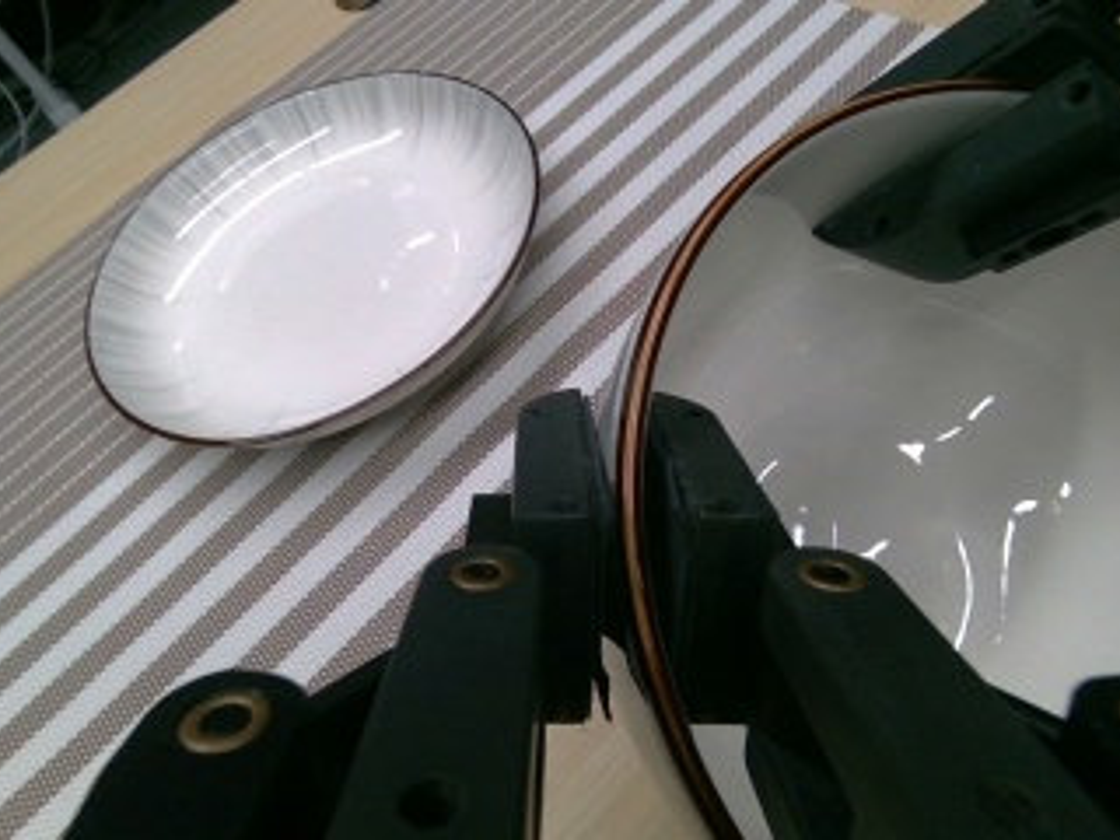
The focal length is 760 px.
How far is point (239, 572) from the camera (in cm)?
24.9
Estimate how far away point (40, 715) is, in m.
0.240
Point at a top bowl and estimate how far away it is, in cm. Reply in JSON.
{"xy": [306, 274], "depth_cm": 30.6}
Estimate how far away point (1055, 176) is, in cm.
8.3
